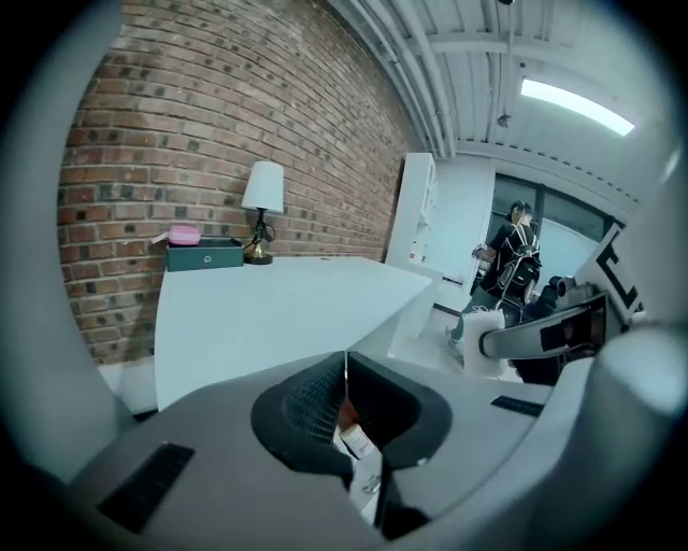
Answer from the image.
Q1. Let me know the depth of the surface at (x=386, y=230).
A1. From where the picture was taken, the surface at (x=386, y=230) is about 1.824m away.

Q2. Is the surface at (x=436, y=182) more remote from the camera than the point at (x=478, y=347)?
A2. yes

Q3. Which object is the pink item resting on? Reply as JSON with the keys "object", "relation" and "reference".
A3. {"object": "pink item", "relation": "on", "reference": "dark green box"}

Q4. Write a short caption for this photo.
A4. Wrist view of a room with a person

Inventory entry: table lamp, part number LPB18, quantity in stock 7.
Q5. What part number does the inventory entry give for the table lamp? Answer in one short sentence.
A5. The part number is LPB18.

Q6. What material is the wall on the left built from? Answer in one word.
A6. Brick

